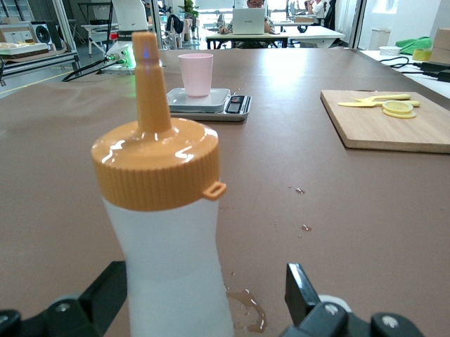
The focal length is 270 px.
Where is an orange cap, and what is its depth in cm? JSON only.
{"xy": [157, 161], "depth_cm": 9.4}
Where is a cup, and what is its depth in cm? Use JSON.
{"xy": [195, 66], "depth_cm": 56.2}
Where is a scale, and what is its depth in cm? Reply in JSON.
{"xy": [221, 107], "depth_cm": 56.6}
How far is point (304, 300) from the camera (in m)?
0.12
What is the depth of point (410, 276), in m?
0.24
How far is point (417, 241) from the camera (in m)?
0.27
